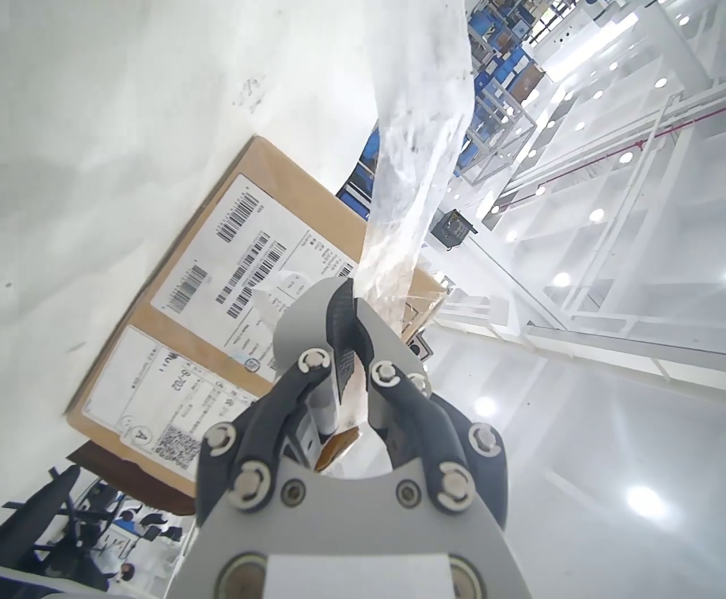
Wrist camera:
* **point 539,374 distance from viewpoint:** 500 centimetres
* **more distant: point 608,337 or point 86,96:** Point 608,337
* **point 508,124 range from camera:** 439 centimetres
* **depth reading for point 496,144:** 426 centimetres
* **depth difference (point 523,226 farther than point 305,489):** 608 centimetres
